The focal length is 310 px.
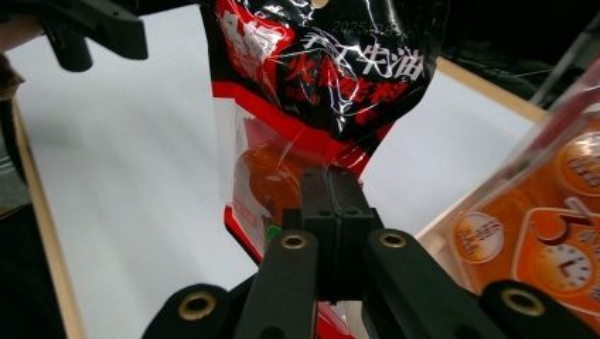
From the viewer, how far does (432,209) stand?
0.960ft

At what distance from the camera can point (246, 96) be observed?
0.397 ft

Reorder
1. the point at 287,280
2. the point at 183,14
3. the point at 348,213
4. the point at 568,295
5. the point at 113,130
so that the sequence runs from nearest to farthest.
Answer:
the point at 287,280, the point at 348,213, the point at 568,295, the point at 113,130, the point at 183,14

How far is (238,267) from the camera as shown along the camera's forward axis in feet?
0.81

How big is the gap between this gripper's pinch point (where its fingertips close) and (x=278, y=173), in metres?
0.02

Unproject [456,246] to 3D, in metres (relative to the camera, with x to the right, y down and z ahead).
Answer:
(0.113, 0.056, 0.221)

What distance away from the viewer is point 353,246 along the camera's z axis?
0.08m

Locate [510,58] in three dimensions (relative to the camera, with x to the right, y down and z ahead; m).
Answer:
(1.277, -0.674, 1.851)

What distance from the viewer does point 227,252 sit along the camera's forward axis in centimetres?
25.6

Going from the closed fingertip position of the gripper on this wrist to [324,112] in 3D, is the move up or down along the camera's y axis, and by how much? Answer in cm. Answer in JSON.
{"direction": "up", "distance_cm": 2.5}

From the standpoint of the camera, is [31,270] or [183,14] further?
[183,14]

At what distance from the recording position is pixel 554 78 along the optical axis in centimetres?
138.3

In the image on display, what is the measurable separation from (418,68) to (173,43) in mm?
482

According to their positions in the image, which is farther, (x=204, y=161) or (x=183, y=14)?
(x=183, y=14)

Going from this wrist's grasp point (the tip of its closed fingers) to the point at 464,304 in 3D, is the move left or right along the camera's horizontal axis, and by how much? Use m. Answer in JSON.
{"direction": "right", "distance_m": 0.019}

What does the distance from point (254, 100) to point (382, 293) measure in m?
0.08

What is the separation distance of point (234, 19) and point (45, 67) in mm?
465

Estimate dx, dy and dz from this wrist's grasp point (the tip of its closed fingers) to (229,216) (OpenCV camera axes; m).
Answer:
(-0.050, 0.022, 0.070)

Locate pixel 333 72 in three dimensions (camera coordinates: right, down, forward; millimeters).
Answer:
(10, -30, 94)

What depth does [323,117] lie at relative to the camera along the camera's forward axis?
0.321ft

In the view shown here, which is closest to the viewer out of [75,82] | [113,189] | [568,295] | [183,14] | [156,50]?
[568,295]

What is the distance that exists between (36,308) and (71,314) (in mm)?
87

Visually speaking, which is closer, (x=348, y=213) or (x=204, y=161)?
(x=348, y=213)

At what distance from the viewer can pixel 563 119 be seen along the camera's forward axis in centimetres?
18.7

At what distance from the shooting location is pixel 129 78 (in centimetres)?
41.2

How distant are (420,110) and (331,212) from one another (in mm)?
360
